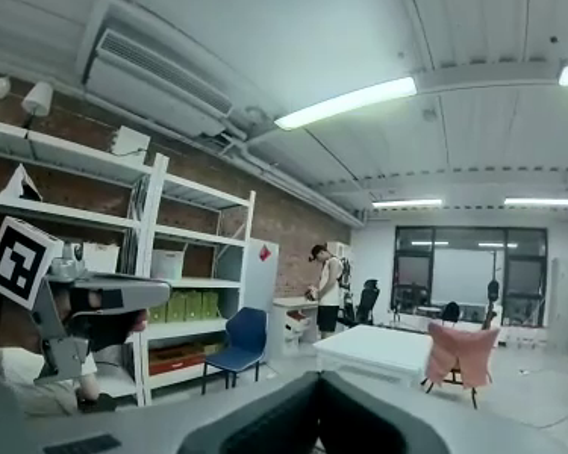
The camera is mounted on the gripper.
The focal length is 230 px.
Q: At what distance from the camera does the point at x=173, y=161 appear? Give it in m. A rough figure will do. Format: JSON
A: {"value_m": 2.47}
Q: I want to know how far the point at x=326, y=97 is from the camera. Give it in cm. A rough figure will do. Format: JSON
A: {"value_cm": 207}
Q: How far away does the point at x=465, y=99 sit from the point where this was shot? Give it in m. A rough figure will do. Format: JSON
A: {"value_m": 1.55}
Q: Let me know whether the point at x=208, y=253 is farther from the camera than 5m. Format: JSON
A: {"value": false}
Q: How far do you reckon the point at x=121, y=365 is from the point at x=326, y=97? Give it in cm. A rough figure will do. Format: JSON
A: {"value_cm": 313}
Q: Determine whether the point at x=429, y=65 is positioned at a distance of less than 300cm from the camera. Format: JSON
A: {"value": true}
